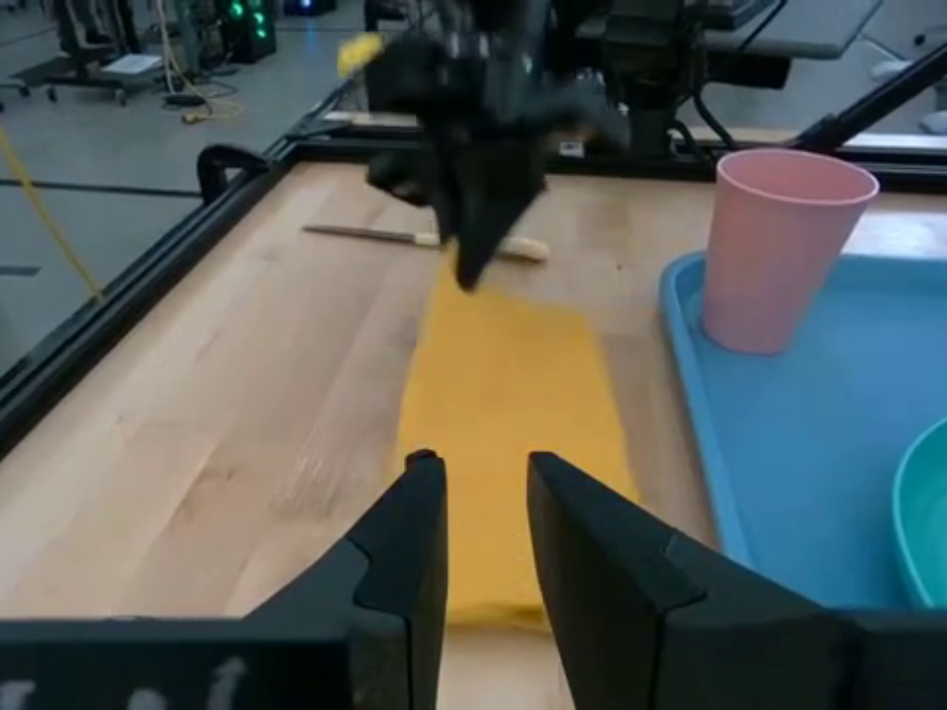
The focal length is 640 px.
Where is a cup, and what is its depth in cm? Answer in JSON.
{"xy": [756, 247], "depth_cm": 35.8}
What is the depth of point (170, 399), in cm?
38.7
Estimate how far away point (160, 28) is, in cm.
395.8
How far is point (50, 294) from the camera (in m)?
2.151
